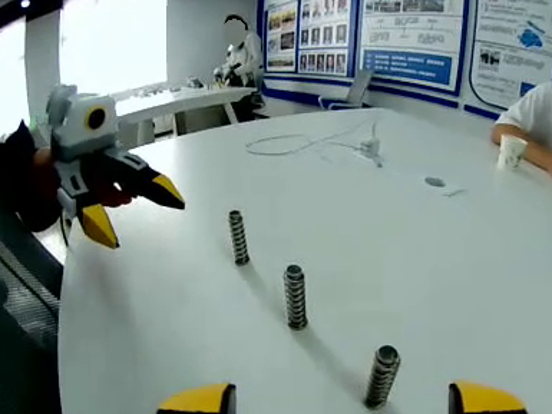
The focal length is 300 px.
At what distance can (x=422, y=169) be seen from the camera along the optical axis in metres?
0.548

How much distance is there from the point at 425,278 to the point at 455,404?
0.220m

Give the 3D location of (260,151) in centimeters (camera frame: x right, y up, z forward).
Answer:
(-3.9, 12.7, 68.4)

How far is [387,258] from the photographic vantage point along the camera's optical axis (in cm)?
30.5

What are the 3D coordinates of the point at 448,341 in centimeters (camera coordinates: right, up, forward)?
(13.7, -10.9, 19.8)

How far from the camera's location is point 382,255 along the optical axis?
1.024 ft

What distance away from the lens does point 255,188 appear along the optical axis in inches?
19.43

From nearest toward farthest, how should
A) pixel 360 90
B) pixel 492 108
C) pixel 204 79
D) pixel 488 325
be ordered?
pixel 488 325, pixel 492 108, pixel 360 90, pixel 204 79

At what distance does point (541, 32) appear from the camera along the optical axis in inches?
44.53

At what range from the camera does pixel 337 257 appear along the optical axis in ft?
1.032

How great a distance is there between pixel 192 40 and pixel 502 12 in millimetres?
4063

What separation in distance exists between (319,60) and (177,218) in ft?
11.268

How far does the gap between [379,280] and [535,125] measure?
2.736 ft

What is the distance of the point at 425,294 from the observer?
25.1cm

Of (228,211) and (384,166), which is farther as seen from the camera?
(384,166)

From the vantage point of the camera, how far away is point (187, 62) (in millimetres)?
4147

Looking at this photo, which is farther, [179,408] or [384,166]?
[384,166]

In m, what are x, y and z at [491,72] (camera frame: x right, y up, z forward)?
(1.429, 1.032, 1.591)

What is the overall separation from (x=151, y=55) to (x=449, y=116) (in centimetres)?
398.9

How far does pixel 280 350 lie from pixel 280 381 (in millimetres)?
29

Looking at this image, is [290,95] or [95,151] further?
[290,95]

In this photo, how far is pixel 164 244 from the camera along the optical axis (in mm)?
365

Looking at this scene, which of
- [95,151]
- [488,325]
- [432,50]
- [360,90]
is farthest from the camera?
[360,90]
